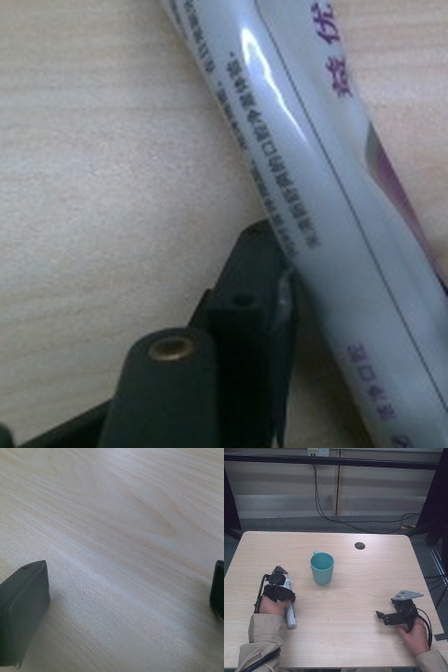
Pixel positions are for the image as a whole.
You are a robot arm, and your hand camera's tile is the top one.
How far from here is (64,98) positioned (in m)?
0.114

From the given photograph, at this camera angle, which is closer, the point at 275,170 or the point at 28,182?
the point at 275,170

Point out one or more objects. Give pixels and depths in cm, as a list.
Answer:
- white plastic tube (351, 236): 7.5 cm

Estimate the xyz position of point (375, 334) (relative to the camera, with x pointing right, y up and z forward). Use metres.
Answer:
(0.022, -0.016, 0.075)

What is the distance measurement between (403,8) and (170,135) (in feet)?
0.193

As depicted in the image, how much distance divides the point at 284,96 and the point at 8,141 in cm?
6.4

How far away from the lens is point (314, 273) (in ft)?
0.255

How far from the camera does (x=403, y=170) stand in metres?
0.113

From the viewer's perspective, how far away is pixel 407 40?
0.374 feet

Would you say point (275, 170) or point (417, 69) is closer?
point (275, 170)

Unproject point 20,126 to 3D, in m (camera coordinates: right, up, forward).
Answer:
(-0.039, 0.019, 0.114)

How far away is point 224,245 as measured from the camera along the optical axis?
11.3 cm

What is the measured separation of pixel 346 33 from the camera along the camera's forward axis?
0.114 m

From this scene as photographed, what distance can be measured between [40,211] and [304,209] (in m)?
0.060

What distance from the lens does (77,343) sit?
113 mm

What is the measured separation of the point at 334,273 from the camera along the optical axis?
0.076 m

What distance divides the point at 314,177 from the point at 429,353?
0.031 m
